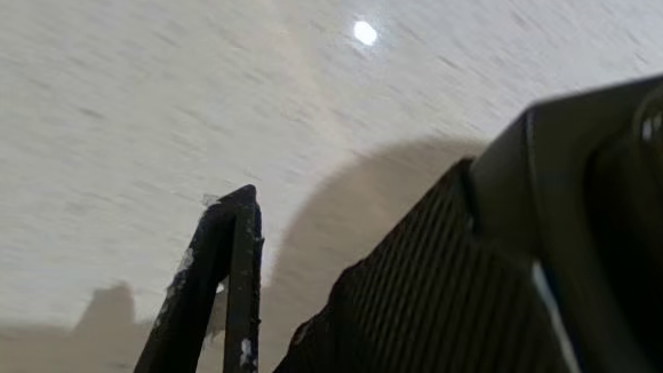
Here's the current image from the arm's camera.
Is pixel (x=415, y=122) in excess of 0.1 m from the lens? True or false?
true

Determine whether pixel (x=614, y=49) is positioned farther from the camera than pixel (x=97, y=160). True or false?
true

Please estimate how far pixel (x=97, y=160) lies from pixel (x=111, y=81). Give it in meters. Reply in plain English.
The distance is about 0.031 m.

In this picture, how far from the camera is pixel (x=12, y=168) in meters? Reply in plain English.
The depth is 0.244 m.

